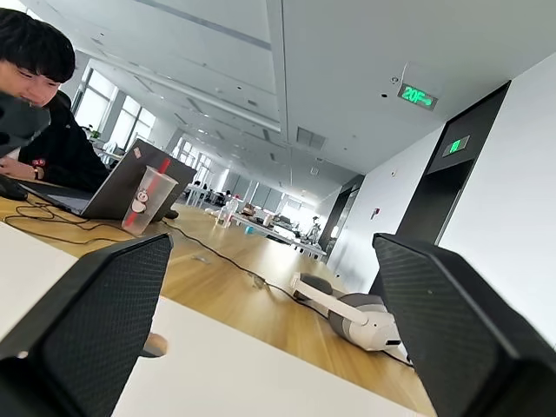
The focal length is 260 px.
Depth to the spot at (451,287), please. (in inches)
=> approx. 2.4 in
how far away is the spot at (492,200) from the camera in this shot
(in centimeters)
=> approx. 148.6 cm
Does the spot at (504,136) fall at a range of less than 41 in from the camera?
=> no
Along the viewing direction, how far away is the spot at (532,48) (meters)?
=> approx. 1.565 m
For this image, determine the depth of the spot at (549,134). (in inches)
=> approx. 50.7 in
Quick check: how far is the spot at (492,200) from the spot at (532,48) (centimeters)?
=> approx. 101.0 cm
